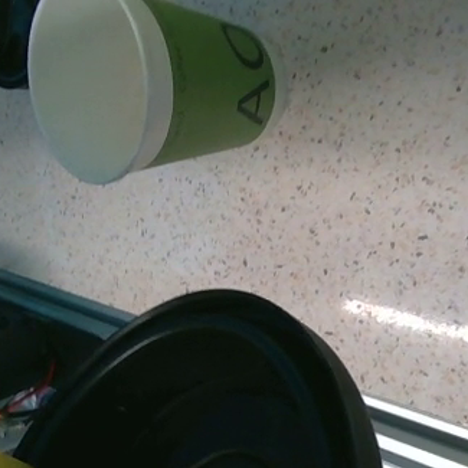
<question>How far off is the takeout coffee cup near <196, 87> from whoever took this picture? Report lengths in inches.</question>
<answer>9.7 in.</answer>
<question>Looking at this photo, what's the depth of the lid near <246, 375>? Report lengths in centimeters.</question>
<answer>11.9 cm.</answer>
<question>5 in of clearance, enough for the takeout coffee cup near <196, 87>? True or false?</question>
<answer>True.</answer>
